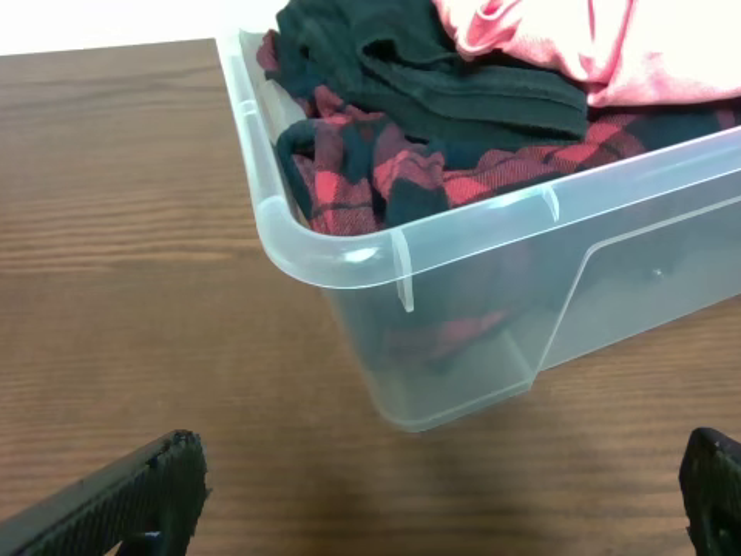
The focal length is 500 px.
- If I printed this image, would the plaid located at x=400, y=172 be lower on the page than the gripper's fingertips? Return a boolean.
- False.
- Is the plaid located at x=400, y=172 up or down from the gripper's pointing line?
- Shift up.
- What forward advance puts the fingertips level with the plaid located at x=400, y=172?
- Close to 8.1 cm.
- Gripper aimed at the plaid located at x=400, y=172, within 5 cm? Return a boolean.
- True
